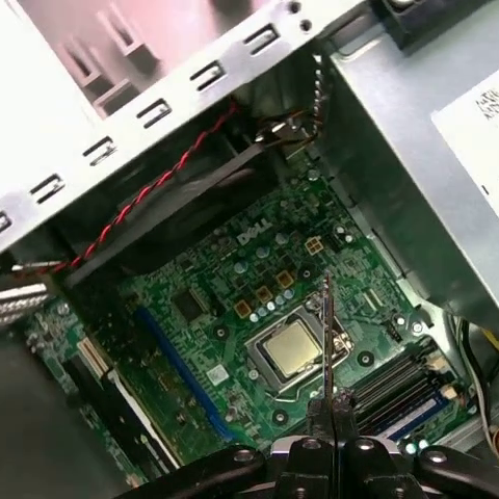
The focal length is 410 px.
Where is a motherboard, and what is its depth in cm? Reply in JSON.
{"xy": [205, 343], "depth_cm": 29.7}
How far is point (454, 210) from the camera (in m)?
0.153
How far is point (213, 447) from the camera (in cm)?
26.4
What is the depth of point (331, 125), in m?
0.215
